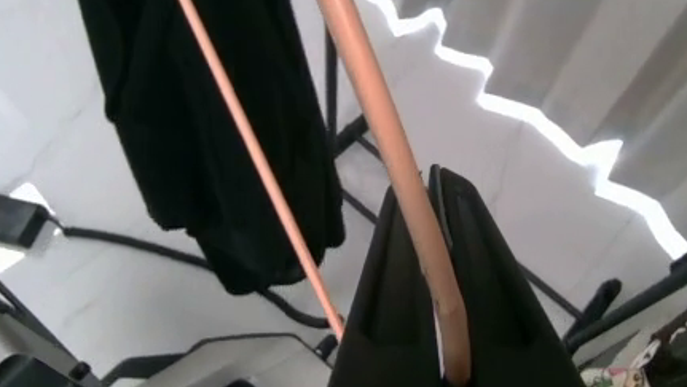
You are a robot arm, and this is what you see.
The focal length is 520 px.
Question: depth check: pixel <588, 338> beyond pixel <23, 327>? Write 1 for yes and 0 for no.
Answer: 1

Question: Please tell me the depth of pixel <15, 257> as seen from the camera. Reply in plain English.
Answer: The camera sees pixel <15, 257> at a depth of 116.9cm.

Question: Pixel <125, 287> further away than pixel <471, 129>? Write 1 for yes and 0 for no.
Answer: 0

Question: For this image, determine the depth of pixel <681, 196>. Reply in plain English.
Answer: The z-distance from the camera to pixel <681, 196> is 110.6cm.

